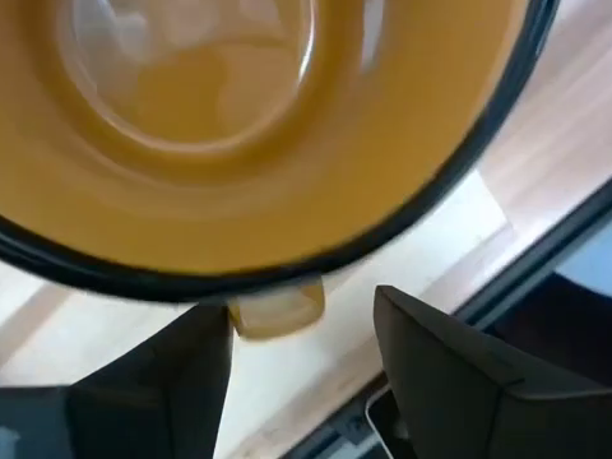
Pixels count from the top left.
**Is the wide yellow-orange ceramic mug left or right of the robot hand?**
Left

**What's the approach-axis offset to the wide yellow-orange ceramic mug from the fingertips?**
45 mm

